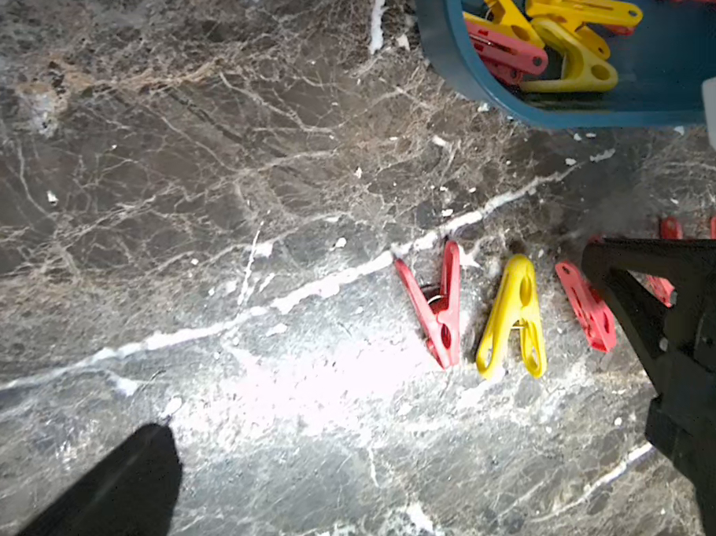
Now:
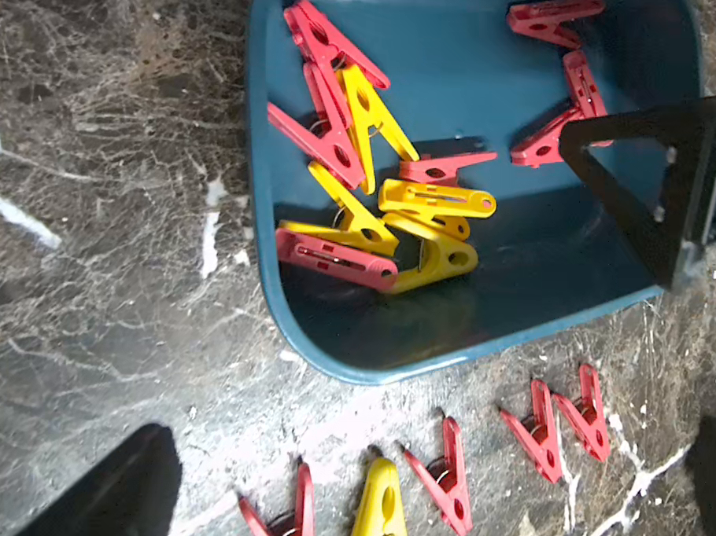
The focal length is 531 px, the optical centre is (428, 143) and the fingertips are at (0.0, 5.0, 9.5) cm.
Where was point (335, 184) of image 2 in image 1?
out of view
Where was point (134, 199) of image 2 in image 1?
out of view
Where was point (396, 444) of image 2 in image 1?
[531, 248]
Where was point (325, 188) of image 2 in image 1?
out of view
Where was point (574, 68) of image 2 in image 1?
out of view
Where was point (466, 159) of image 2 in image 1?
out of view
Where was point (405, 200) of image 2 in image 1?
[553, 4]
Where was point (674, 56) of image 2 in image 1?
out of view
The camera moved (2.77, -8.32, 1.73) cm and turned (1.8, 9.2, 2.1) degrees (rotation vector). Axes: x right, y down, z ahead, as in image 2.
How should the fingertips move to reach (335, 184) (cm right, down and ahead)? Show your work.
Match in image 1: out of view, so can't triangulate
Estimated depth ≈ 23.9 cm
Right of the camera = (x − centre x) × depth ÷ focal length = (335 − 428) × 23.9 ÷ 531 = -4.2 cm
Down from the camera = (y − centre y) × depth ÷ focal length = (184 − 143) × 23.9 ÷ 531 = 1.8 cm
From the fingertips = (right, down, depth) − fingertips = (-4.2, 1.8, 23.9) − (0.0, 5.0, 9.5) = (-4.2, -3.2, 14.4) cm
Between the fingers? no
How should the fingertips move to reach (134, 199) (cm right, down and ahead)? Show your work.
Match in image 1: out of view, so can't triangulate
Estimated depth ≈ 21.1 cm
Right of the camera = (x − centre x) × depth ÷ focal length = (134 − 428) × 21.1 ÷ 531 = -11.7 cm
Down from the camera = (y − centre y) × depth ÷ focal length = (199 − 143) × 21.1 ÷ 531 = 2.2 cm
From the fingertips = (right, down, depth) − fingertips = (-11.7, 2.2, 21.1) − (0.0, 5.0, 9.5) = (-11.7, -2.8, 11.6) cm
Between the fingers? no
